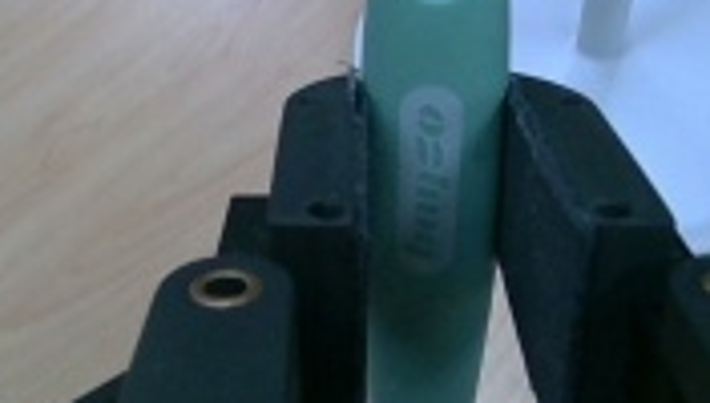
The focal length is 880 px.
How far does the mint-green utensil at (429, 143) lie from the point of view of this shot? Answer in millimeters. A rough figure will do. 106 mm
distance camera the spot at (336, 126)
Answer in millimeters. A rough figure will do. 95 mm
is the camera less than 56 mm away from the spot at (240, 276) no
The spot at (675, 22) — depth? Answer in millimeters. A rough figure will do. 372 mm
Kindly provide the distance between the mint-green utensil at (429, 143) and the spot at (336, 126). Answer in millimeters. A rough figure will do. 16 mm
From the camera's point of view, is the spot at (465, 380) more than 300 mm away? no
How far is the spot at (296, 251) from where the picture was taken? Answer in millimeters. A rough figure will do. 78 mm
